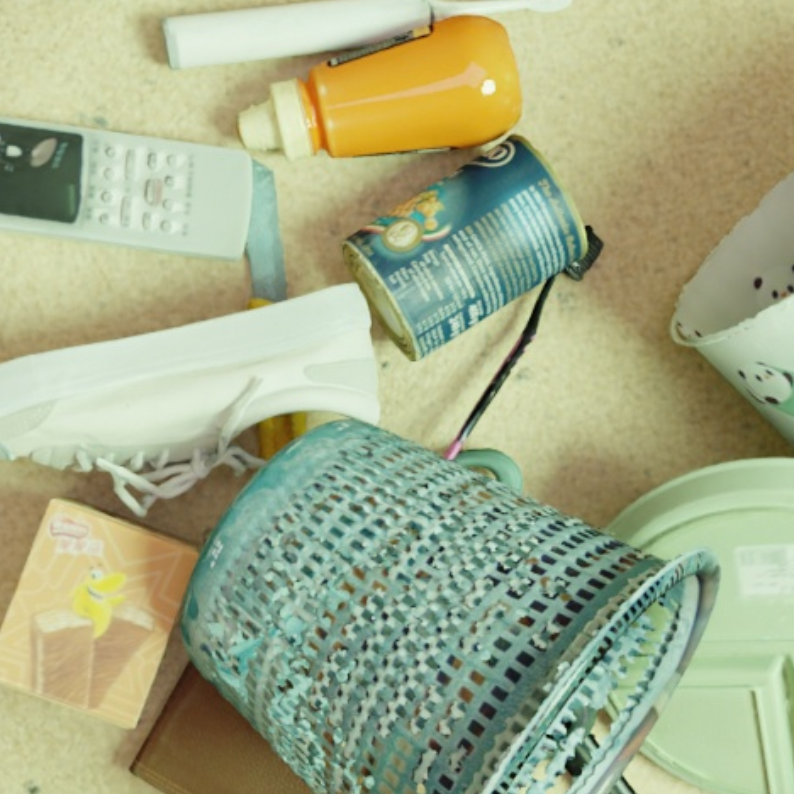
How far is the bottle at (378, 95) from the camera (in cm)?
82.0
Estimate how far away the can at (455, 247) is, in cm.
82.4
